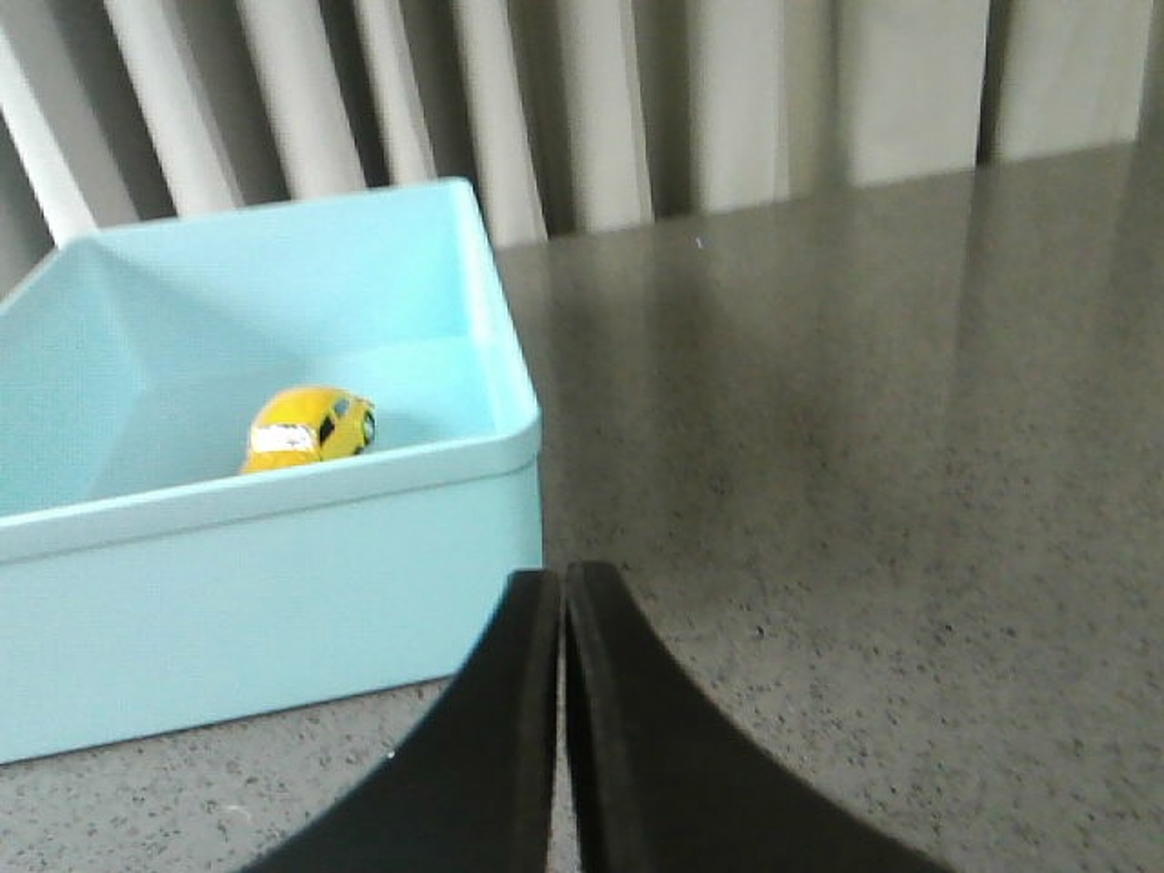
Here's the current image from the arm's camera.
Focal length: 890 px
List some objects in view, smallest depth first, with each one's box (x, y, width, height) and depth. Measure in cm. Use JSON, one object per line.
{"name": "light blue plastic bin", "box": [0, 180, 542, 582], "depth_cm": 28.1}
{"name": "yellow toy car", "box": [240, 386, 135, 87], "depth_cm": 42.8}
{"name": "white curtain", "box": [0, 0, 1160, 291], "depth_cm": 70.9}

